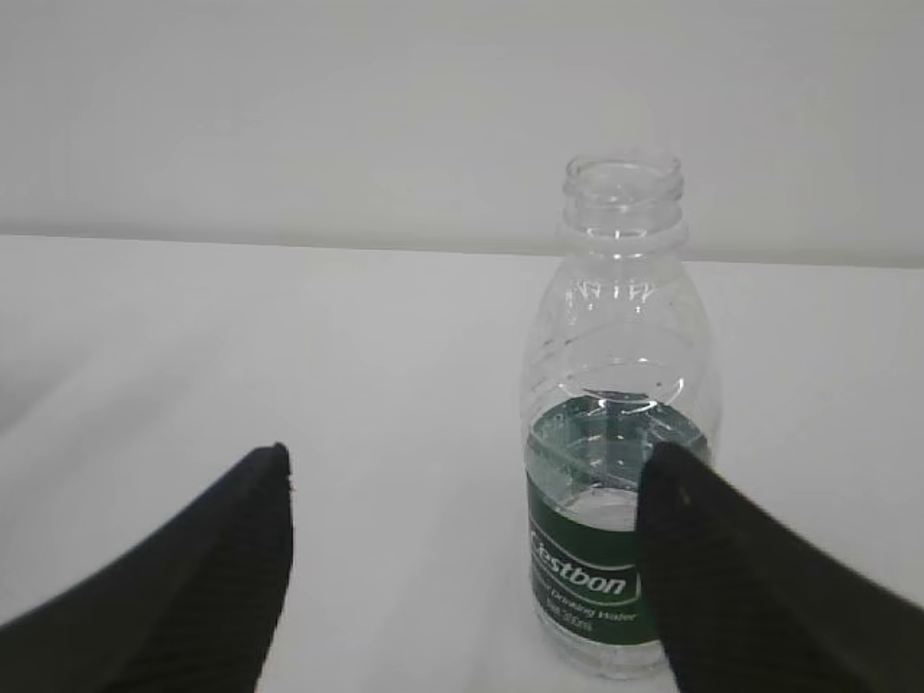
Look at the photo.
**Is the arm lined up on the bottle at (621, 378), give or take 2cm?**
no

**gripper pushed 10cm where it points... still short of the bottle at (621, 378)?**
no

